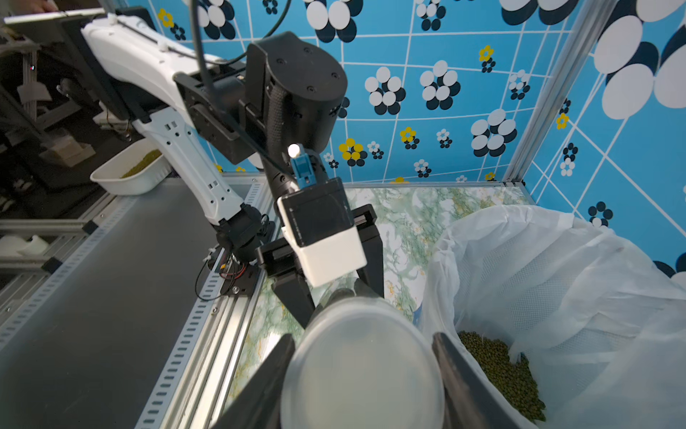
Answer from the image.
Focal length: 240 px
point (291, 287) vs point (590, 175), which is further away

point (590, 175)

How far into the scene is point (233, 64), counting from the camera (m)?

0.25 m

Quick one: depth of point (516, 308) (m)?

0.37 m

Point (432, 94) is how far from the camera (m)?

0.61 m

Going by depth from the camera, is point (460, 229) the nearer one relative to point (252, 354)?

yes

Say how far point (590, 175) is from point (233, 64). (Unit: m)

0.73 m

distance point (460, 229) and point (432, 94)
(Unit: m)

0.46 m

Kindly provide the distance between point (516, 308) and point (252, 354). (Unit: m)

0.46 m

